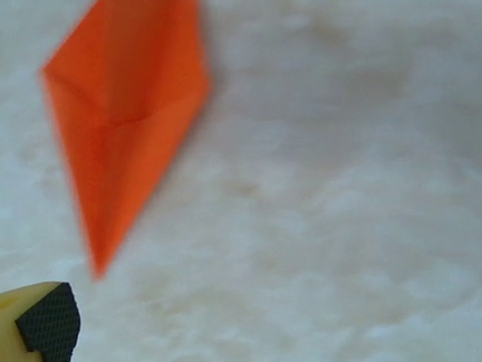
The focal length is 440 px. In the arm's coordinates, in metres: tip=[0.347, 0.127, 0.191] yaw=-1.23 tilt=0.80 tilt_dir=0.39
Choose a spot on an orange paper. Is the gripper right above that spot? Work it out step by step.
Orange paper: at (126, 79)
Going straight down, the gripper lands at: (294, 298)
Offset right in the image ≈ -0.111 m
Offset up in the image ≈ 0.137 m
Image right, in the arm's axes = (cos(yaw), sin(yaw)) = (cos(-1.23), sin(-1.23)) = (0.334, -0.942)
Image up, in the arm's axes = (-sin(yaw), cos(yaw)) = (0.942, 0.334)
Move = offset right · image right + offset up · image up = -0.111 · (0.334, -0.942) + 0.137 · (0.942, 0.334) = (0.092, 0.150) m
Goal = tip + move = (0.347, 0.127) + (0.092, 0.150) = (0.439, 0.277) m
Distance to move = √(0.092² + 0.150²) = 0.176 m
Lined up (within 0.02 m)? 0.176 ≥ 0.02, so no
